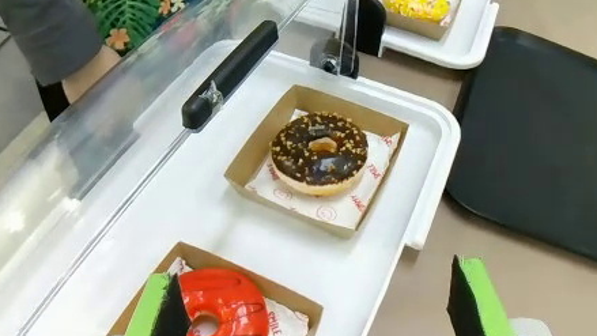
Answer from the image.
Q: will need to grip the crumb-topped chocolate donut at <321, 150>, how wide is it
Answer in millimeters. A rough figure will do.
A: 89 mm
Q: Farther one, the crumb-topped chocolate donut at <321, 150> or the red-iced donut at <225, 295>?
A: the crumb-topped chocolate donut
Q: What's the spatial distance between the tray at <554, 159> and the red-iced donut at <225, 295> in millimeters? A rough figure will do.
A: 384 mm
